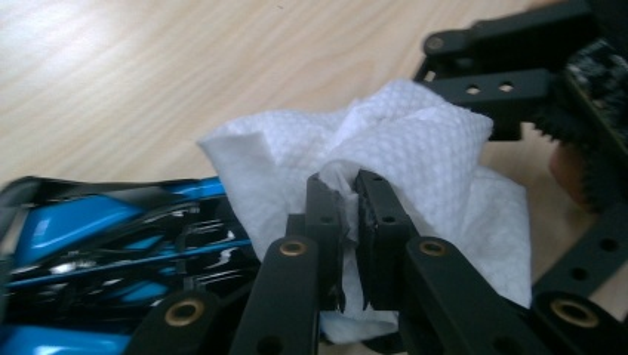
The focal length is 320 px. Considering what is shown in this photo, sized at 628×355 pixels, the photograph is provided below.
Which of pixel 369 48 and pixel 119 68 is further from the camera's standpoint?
pixel 369 48

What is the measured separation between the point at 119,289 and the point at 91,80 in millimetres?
118

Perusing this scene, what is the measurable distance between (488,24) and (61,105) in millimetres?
186

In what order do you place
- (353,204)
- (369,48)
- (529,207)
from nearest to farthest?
(353,204) < (529,207) < (369,48)

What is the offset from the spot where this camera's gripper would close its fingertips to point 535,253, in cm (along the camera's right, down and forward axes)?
(9.5, 2.9, 3.8)

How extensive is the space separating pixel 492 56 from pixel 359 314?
0.098m

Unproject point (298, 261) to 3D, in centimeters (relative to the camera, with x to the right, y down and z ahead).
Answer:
(-0.3, 1.6, 6.3)

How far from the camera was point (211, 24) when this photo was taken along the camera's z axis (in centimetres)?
19.1

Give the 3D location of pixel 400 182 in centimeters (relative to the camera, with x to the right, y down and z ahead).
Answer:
(2.3, 0.1, 8.7)

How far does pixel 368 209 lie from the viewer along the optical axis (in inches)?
3.08

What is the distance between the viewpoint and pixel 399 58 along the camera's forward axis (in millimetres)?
200

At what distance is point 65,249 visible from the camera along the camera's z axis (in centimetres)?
9.8

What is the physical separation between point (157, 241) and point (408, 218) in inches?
3.10

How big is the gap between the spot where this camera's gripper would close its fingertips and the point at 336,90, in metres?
0.088

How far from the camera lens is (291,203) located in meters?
0.095

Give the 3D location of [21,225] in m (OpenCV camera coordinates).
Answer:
(-0.088, 0.014, 0.096)

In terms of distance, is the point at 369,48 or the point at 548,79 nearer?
the point at 548,79

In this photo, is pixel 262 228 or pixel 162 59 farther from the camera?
pixel 162 59

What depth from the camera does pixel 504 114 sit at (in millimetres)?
101

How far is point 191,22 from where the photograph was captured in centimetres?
18.9

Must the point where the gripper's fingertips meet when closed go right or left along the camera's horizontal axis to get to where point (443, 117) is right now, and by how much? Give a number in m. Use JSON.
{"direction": "right", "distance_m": 0.028}

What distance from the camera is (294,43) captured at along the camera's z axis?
19.3 centimetres

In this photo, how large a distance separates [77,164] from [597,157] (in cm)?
19.0

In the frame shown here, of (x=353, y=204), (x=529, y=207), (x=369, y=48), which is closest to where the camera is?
(x=353, y=204)

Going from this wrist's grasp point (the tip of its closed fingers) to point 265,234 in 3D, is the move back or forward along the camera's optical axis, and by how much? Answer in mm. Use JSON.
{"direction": "back", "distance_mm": 22}

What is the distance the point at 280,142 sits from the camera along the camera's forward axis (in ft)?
0.317

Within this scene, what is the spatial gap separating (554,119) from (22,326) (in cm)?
16.4
